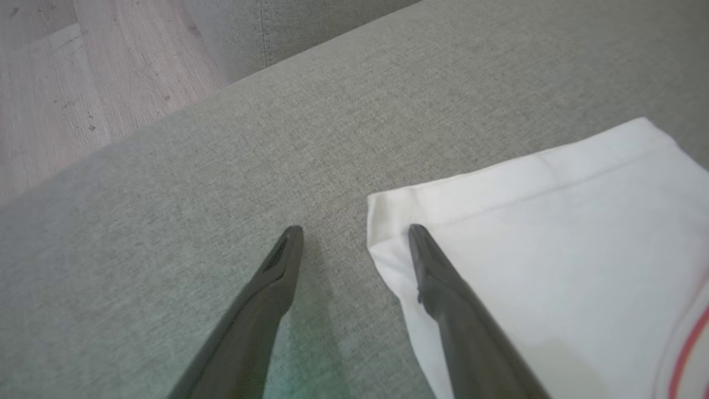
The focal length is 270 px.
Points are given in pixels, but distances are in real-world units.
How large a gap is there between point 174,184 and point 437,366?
0.440 feet

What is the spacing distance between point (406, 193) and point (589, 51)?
14.2 cm

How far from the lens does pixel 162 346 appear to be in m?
0.099

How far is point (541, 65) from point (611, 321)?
0.130 meters

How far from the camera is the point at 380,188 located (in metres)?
0.118

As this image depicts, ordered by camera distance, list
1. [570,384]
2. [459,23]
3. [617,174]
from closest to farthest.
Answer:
[570,384] → [617,174] → [459,23]

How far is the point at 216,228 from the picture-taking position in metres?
0.115

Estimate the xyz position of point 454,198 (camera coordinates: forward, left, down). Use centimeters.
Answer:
(11.4, -4.2, -0.5)

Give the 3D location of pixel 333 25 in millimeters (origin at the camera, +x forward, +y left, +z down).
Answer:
(256, 20, -178)

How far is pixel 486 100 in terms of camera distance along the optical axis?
13.5cm

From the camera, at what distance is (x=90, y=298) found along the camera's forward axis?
10.6 cm

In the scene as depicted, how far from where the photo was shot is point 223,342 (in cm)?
6.0

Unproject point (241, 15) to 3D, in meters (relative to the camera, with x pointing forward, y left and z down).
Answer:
(0.245, 0.104, -0.181)

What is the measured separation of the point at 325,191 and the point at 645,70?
0.627ft

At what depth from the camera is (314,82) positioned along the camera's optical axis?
0.479 ft

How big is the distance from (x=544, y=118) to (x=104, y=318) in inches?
8.40

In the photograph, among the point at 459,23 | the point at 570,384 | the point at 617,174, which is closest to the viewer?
the point at 570,384

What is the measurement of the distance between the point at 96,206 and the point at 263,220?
0.083 meters

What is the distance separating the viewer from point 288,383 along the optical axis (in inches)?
3.70

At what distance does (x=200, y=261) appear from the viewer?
11.0cm

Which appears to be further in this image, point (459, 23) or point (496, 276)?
point (459, 23)

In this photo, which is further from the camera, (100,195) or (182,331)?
(100,195)

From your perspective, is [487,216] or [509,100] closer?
[487,216]
